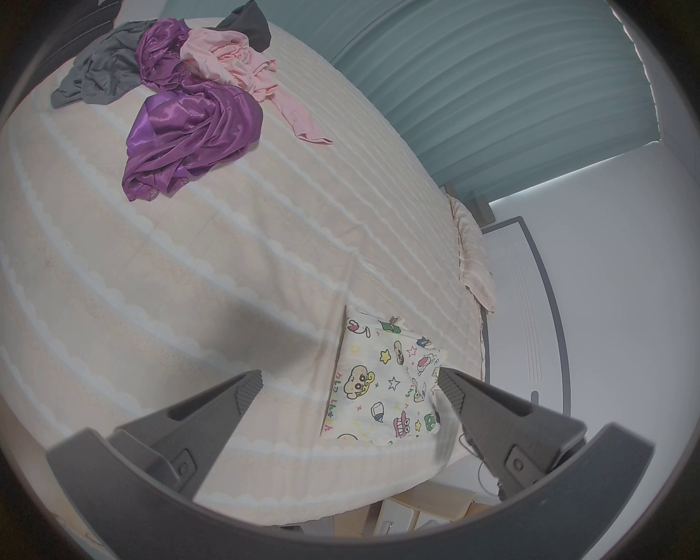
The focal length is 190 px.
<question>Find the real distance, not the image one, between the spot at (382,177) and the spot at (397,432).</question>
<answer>0.62m</answer>
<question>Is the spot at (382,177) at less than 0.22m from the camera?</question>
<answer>nope</answer>
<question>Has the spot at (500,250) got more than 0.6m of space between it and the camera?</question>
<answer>yep</answer>
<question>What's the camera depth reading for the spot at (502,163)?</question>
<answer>1.06m</answer>
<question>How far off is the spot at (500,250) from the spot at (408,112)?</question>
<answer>1.13m</answer>
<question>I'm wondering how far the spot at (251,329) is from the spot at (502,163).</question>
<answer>1.83m</answer>
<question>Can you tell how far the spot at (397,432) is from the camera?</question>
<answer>0.25m</answer>
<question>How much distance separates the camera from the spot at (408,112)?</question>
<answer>0.96m</answer>
